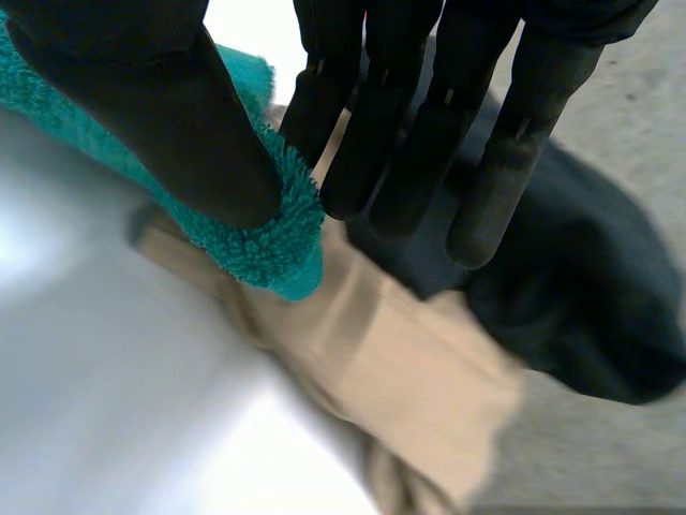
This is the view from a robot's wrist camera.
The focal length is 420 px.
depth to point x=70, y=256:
274 millimetres.
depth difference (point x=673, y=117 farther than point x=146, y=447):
283 millimetres.
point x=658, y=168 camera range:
586 millimetres.
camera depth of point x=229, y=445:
292 millimetres.
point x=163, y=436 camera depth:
274 millimetres.
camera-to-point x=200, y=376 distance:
295 millimetres.
